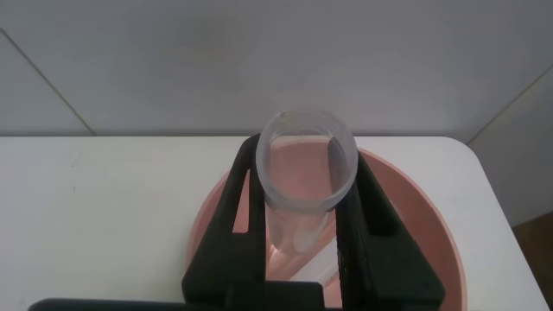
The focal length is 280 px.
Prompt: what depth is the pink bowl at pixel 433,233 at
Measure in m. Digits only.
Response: 0.164

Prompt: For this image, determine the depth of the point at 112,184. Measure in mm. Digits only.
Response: 250

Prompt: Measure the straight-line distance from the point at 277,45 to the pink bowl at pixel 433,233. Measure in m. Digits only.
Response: 0.156

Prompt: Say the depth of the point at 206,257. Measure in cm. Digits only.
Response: 7.3

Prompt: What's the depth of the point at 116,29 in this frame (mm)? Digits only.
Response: 184

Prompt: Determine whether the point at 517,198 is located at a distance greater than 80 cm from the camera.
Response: nope

